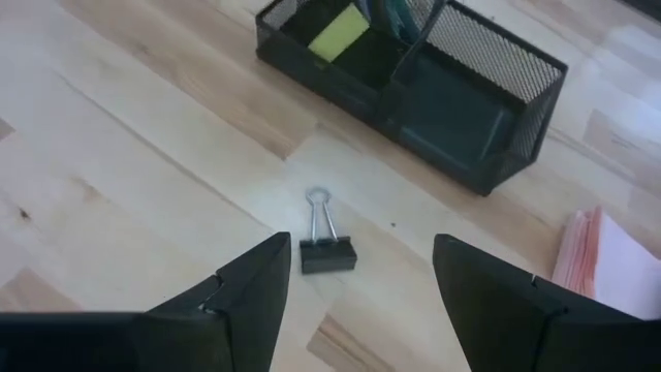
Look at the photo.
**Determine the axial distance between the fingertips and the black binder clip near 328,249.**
0.087 m

